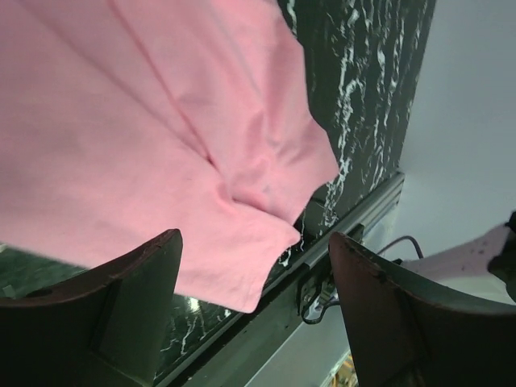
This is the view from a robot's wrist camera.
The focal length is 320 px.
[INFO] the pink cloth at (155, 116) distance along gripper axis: 8.5 cm
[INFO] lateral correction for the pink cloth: left
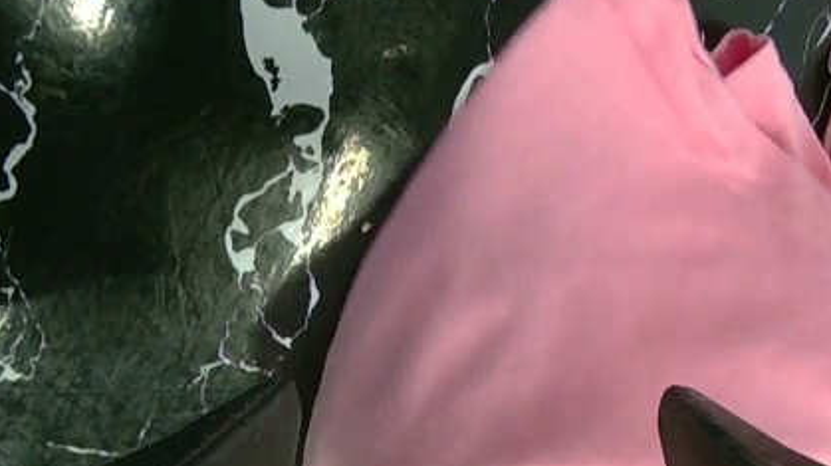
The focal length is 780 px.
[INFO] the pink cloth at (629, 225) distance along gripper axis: 6.1 cm
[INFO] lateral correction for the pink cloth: right
